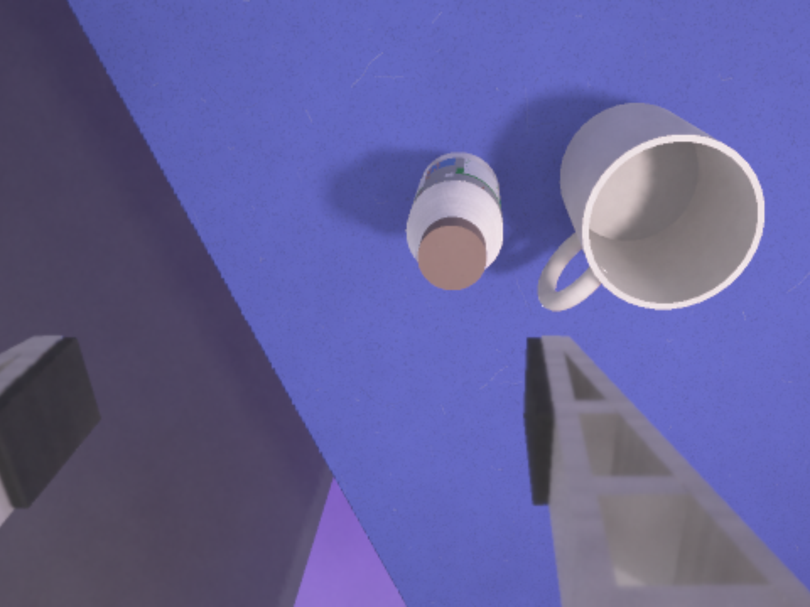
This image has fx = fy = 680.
The bottle closer than 30 cm to the fingertips? Return JSON.
Answer:
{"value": true}
How far should the hand move laterally to line up with the mug? [centimeters] Return JSON. Positive means left.
Answer:
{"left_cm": -13.1}
What distance lies between the spot at (377, 439) and the tips of the gripper? [centimeters] Return JSON.
Answer:
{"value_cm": 36.5}
